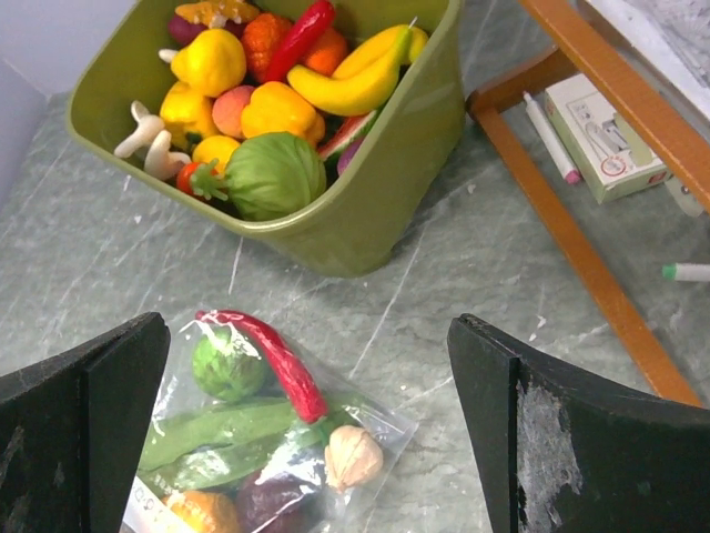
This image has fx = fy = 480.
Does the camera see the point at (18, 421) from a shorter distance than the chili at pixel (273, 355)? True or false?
true

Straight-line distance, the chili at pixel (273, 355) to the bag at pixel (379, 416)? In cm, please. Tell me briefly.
It comes to 10.3 centimeters.

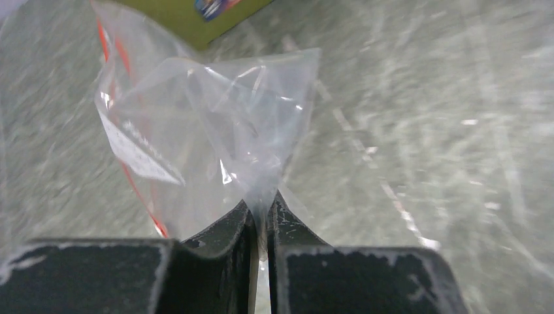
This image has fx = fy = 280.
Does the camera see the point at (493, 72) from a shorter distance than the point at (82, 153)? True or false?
true

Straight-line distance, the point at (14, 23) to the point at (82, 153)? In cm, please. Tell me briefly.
It comes to 22.7 centimeters.

